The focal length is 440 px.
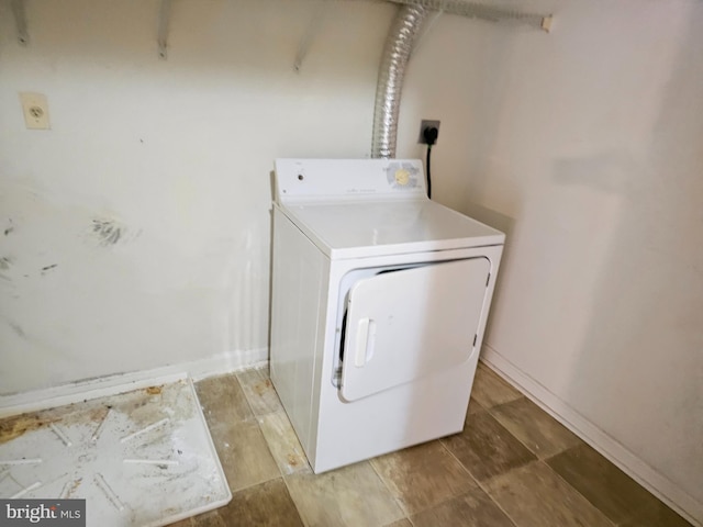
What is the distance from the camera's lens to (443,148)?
83.3 inches

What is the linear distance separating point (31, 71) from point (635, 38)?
6.33ft

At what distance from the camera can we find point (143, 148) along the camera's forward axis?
154 cm

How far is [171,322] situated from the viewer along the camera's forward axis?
183 cm

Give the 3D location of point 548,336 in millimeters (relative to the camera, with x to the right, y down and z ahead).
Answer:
(851, 315, 1911)

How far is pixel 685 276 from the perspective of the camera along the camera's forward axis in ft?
4.67

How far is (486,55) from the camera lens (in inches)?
79.4

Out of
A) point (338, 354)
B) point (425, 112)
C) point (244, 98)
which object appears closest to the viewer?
point (338, 354)

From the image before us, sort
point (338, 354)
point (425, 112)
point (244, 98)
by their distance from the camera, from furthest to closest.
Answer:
point (425, 112) → point (244, 98) → point (338, 354)

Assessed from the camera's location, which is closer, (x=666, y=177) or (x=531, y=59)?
(x=666, y=177)

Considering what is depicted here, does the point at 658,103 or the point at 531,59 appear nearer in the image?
the point at 658,103

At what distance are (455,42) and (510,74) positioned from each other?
0.28 meters

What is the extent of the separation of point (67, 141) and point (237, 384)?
1.14m

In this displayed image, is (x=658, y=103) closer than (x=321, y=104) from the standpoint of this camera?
Yes

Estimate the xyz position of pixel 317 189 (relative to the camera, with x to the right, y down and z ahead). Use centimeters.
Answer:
(-13, -29, 171)

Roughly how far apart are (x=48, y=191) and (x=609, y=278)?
1986 mm

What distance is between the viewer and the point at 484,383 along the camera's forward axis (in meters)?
2.12

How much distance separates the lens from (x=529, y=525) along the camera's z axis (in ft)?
4.71

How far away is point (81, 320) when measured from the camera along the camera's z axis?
5.46 feet

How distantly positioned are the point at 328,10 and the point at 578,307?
149 centimetres

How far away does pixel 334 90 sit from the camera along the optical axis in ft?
5.80

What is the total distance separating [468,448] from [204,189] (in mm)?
1424

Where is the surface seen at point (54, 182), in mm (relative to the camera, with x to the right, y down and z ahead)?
(-980, -266, 1461)
